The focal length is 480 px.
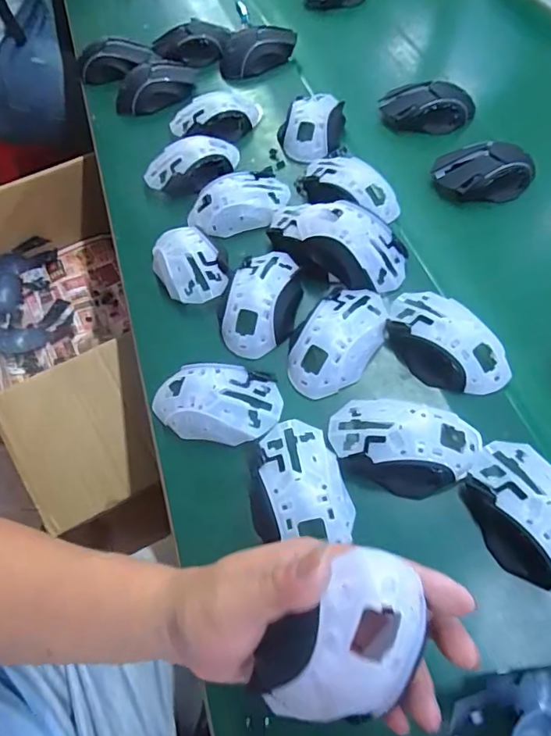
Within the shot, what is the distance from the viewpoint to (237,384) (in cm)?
41.6

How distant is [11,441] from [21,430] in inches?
0.64

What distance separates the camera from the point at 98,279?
82.6 cm

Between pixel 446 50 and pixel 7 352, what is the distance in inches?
42.38

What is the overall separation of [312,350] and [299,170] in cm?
27.1

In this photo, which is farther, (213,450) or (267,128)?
(267,128)

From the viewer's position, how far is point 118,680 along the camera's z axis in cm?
41.3

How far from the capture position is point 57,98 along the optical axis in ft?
3.284

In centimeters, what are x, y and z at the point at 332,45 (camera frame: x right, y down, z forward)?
(13.4, -75.0, 112.8)

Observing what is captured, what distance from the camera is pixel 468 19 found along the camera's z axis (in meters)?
0.982

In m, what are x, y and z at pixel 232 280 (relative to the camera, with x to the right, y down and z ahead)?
(-0.041, -0.085, 0.470)

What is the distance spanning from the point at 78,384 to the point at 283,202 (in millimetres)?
318

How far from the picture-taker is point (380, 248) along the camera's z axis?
46.7 centimetres

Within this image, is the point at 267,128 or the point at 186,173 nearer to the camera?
the point at 186,173

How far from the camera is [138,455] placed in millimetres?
572

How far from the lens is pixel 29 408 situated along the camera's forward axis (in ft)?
1.843

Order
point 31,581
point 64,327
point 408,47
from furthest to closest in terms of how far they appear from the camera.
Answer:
1. point 408,47
2. point 64,327
3. point 31,581

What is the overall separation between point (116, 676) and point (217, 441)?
0.219 meters

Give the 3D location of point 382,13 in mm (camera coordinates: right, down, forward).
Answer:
(232, -771, 1054)

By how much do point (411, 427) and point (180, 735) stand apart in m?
0.330

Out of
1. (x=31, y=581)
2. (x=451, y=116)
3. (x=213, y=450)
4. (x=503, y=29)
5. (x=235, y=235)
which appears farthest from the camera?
(x=503, y=29)

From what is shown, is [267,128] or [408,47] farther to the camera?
[408,47]

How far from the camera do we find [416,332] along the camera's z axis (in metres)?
0.422
